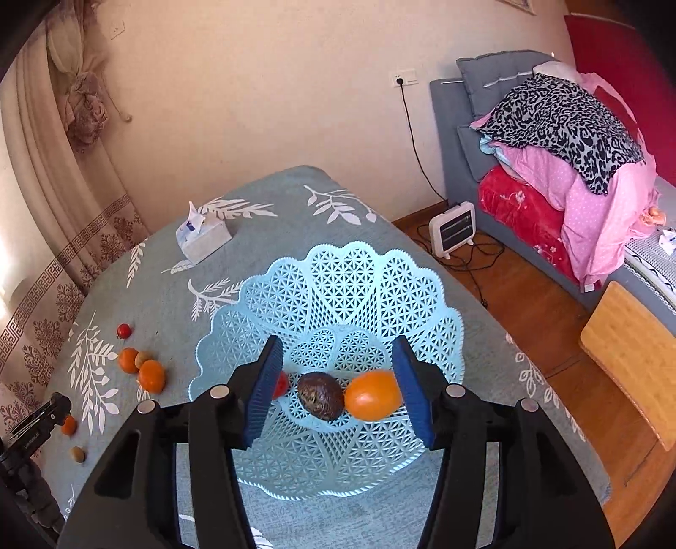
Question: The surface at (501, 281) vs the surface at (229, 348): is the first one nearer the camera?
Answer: no

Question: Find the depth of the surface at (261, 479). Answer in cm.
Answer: approx. 12.1cm

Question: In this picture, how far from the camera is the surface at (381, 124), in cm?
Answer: approx. 118.9cm

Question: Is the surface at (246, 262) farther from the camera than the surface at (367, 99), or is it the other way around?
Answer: the surface at (367, 99)

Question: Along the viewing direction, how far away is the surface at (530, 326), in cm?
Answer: approx. 86.0cm

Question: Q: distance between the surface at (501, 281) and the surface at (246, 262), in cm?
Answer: approx. 116.3cm

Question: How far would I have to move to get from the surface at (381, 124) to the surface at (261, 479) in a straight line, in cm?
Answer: approx. 144.8cm

